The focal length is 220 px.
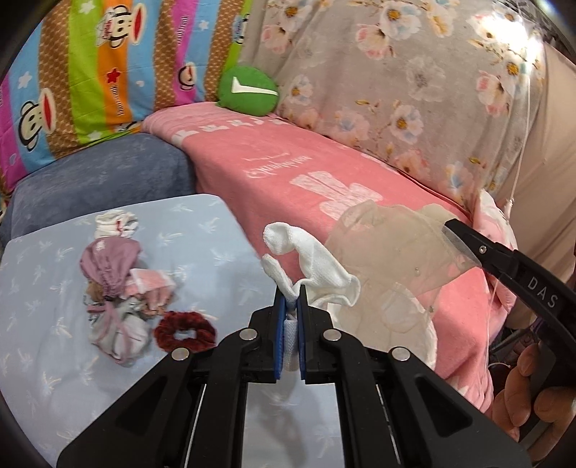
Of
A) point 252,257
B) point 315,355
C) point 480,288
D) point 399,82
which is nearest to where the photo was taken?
point 315,355

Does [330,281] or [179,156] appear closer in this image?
[330,281]

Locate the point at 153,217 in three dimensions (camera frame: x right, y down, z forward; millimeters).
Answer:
(-299, -38, 408)

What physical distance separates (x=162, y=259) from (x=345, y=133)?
3.257 ft

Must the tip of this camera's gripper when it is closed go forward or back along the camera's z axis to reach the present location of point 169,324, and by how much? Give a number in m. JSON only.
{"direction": "forward", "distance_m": 0.113}

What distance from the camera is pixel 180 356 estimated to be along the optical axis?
2.44 inches

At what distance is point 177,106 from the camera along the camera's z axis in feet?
2.795

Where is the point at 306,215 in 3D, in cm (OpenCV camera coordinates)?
(2.9, -4.5, 49.6)

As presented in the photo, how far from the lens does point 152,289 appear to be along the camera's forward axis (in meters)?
0.253

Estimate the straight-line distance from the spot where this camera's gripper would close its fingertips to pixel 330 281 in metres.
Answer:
0.025

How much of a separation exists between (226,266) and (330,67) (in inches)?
40.09

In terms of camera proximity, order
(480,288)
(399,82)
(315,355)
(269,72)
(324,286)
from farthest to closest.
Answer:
(269,72) > (399,82) > (480,288) > (324,286) > (315,355)

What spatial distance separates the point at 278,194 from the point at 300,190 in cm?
5.9

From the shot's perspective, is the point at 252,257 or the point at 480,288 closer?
the point at 252,257

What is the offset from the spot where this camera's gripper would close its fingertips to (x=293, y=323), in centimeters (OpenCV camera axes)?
(0.1, 0.9, -2.7)

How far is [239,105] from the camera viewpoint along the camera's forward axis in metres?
1.028

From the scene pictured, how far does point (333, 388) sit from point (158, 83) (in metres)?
1.170

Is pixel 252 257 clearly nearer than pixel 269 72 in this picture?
Yes

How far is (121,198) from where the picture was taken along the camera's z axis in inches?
20.38

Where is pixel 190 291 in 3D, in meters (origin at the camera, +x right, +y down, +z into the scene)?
(-0.163, 0.088, 0.318)

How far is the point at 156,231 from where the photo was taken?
382 millimetres

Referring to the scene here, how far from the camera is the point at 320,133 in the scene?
1092 mm

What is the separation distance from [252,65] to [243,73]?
0.364ft

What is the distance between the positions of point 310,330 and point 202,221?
1.364 feet

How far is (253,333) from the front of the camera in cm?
7.8

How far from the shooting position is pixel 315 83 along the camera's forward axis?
0.922m

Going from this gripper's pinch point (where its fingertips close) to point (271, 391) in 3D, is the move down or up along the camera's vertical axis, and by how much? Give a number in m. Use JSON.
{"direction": "down", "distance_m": 0.170}
